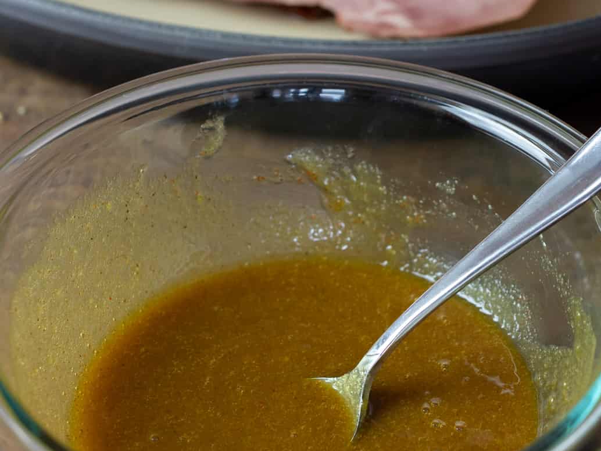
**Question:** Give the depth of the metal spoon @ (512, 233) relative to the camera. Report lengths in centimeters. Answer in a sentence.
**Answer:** In this image, the depth of the metal spoon @ (512, 233) is roughly 41 centimeters.

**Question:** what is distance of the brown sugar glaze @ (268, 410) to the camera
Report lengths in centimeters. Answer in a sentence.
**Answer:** The brown sugar glaze @ (268, 410) lies at roughly 42 centimeters from the camera.

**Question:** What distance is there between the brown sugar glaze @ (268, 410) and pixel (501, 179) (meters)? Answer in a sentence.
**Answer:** Measured point to point, the brown sugar glaze @ (268, 410) and pixel (501, 179) are 0.09 meters apart.

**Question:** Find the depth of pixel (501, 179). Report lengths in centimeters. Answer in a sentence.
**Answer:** Pixel (501, 179) sits 44 centimeters from the camera.

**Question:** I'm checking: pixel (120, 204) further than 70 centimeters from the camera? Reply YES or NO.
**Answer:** NO.

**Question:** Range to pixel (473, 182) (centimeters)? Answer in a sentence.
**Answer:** Pixel (473, 182) has a depth from the camera of 45 centimeters.

